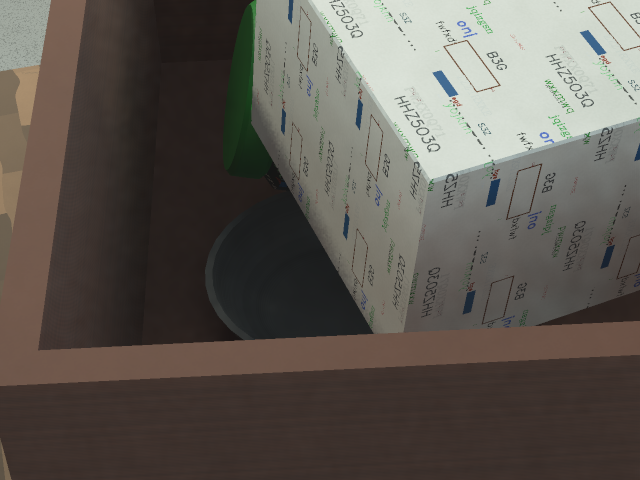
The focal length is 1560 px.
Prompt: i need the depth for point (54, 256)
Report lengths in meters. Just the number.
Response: 0.438

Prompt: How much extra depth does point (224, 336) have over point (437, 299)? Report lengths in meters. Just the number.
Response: 0.158

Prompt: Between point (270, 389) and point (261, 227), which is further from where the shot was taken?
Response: point (261, 227)

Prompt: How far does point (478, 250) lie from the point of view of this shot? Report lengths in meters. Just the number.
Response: 0.470

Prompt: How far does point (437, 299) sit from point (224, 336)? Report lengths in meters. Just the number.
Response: 0.177

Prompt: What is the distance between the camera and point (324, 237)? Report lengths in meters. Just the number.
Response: 0.531

